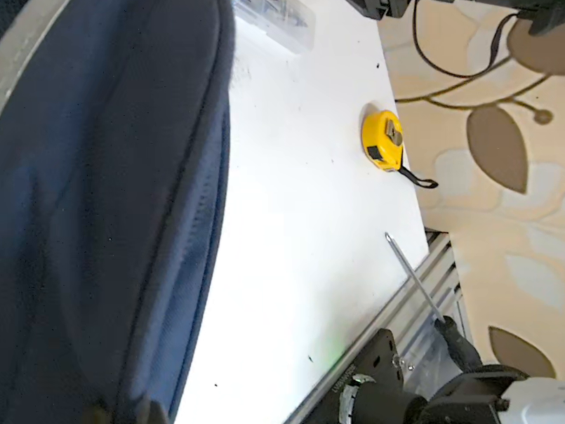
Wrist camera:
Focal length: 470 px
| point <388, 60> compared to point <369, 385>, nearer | point <369, 385> |
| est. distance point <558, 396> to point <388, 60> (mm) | 432 |
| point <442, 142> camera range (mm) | 727 |
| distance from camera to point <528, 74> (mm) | 651 |
